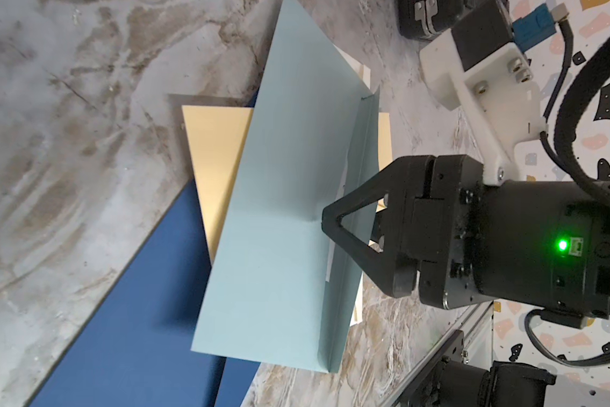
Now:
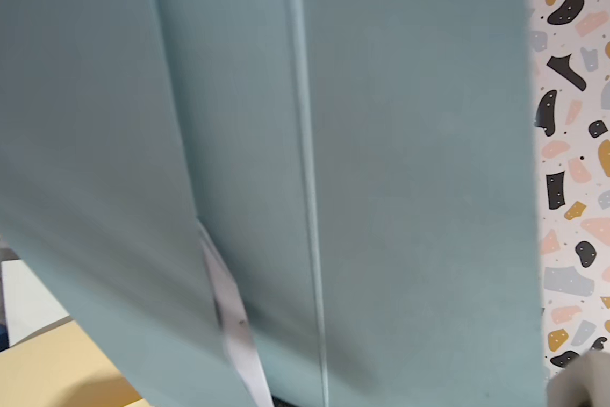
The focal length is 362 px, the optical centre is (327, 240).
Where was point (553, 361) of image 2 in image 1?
out of view
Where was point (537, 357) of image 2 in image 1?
moved
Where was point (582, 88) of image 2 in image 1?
out of view
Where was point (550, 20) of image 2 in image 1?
out of view
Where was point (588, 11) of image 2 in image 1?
out of view
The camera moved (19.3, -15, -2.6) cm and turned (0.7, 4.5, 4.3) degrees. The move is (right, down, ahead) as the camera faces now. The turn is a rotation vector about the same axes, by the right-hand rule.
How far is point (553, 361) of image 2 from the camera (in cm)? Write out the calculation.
In image 1: out of view, so can't triangulate
Depth by eye ~ 60.7 cm
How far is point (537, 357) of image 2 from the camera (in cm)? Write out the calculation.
In image 1: it moved, so can't triangulate
Depth by eye ~ 6.5 cm
